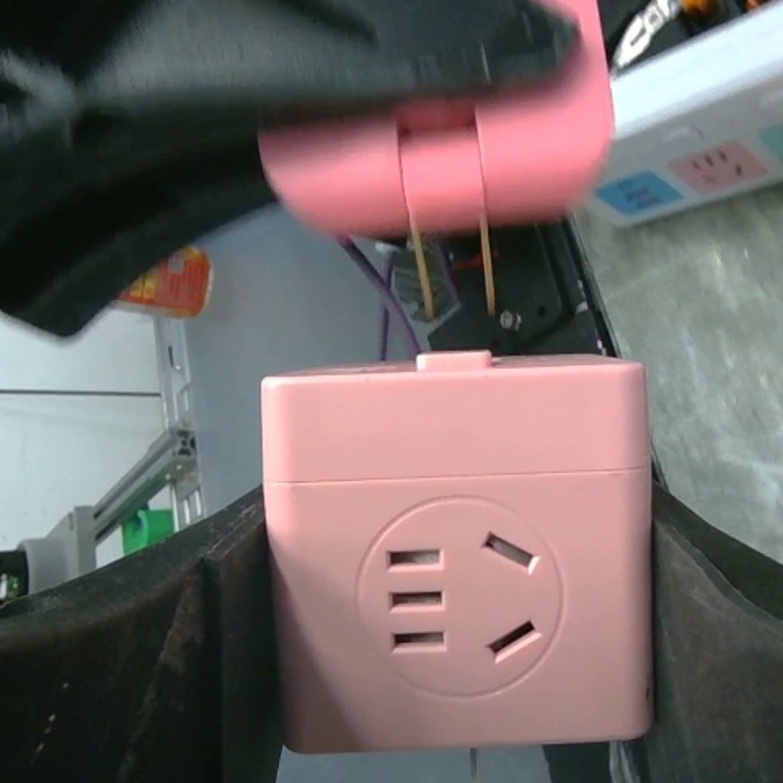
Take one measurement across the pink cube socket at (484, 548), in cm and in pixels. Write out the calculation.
Physical size ~ 5.5 cm
Edges: (273, 557), (649, 542)
Size in the image = sqrt((649 - 273)**2 + (557 - 542)**2) = 376 px
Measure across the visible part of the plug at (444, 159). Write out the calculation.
Physical size ~ 6.0 cm
Edges: (311, 222), (610, 81)
Size in the image = sqrt((610 - 311)**2 + (222 - 81)**2) = 331 px
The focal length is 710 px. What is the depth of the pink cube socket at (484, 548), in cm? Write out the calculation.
Distance from the camera = focal length * physical size / size in the image = 710 * 5.5 / 376 = 10.4 cm
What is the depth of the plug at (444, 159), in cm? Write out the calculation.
Distance from the camera = focal length * physical size / size in the image = 710 * 6.0 / 331 = 12.9 cm
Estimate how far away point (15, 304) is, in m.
0.142
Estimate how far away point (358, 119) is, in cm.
12.6
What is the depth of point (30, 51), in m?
0.111
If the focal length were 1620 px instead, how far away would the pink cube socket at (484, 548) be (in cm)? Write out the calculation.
Distance from the camera = focal length * physical size / size in the image = 1620 * 5.5 / 376 = 23.7 cm
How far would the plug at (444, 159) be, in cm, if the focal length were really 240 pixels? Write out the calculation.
Distance from the camera = focal length * physical size / size in the image = 240 * 6.0 / 331 = 4.4 cm
